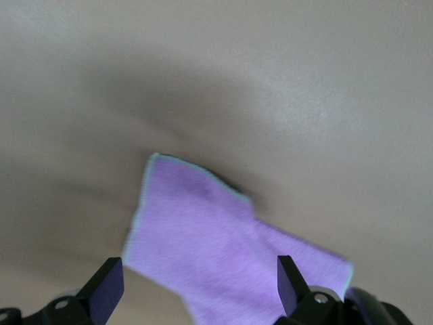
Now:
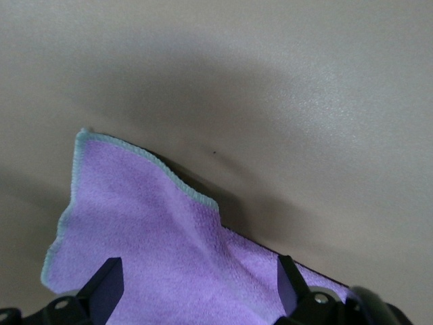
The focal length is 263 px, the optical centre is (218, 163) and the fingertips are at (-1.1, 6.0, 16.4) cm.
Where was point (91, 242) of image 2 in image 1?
[157, 232]
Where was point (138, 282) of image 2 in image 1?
[192, 259]
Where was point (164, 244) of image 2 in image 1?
[211, 231]
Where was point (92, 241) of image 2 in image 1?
[158, 231]
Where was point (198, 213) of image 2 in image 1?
[238, 208]
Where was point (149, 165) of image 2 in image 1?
[201, 176]
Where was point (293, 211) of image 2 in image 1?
[301, 202]
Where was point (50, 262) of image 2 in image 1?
[129, 247]
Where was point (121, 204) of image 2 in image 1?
[179, 204]
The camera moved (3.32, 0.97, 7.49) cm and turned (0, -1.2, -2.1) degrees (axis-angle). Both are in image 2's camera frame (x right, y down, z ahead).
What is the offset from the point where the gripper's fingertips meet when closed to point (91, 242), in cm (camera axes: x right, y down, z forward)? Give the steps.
Match in image 1: (157, 232)
Lens distortion: small
Without the rotation = (157, 232) rotated by (0, 1.2, 2.1) degrees = (160, 230)
Parallax in x = 160 − 91 = 69 px
Pixels from centre = 160 − 218 = -58 px
Depth = (focal length × move right − pixels from centre × move ahead) / parallax = (263 × 3.32 − (-58) × 7.49) / 69 = (873.16 − (-434.42)) / 69 = 1307.58 / 69 = 19.0 cm
Right of the camera = (x − centre x) × depth / focal length = (91 − 218) × 19.0 / 263 = -9.2 cm
Down from the camera = (y − centre y) × depth / focal length = (242 − 163) × 19.0 / 263 = 5.7 cm
Offset = (right, down, depth) − fingertips = (-9.2, 5.7, 19.0) − (-1.1, 6.0, 16.4) = (-8.1, -0.3, 2.6) cm
Between the fingers? no
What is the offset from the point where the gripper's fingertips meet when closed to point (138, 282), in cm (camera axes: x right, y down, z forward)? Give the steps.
Match in image 1: (192, 259)
Lens distortion: small
Without the rotation = (192, 259) rotated by (0, 1.2, 2.1) degrees = (194, 258)
Parallax in x = 194 − 138 = 56 px
Pixels from centre = 194 − 218 = -24 px
Depth = (focal length × move right − pixels from centre × move ahead) / parallax = (263 × 3.32 − (-24) × 7.49) / 56 = (873.16 − (-179.76)) / 56 = 1052.92 / 56 = 18.8 cm
Right of the camera = (x − centre x) × depth / focal length = (138 − 218) × 18.8 / 263 = -5.7 cm
Down from the camera = (y − centre y) × depth / focal length = (282 − 163) × 18.8 / 263 = 8.5 cm
Offset = (right, down, depth) − fingertips = (-5.7, 8.5, 18.8) − (-1.1, 6.0, 16.4) = (-4.6, 2.5, 2.4) cm
Between the fingers? no
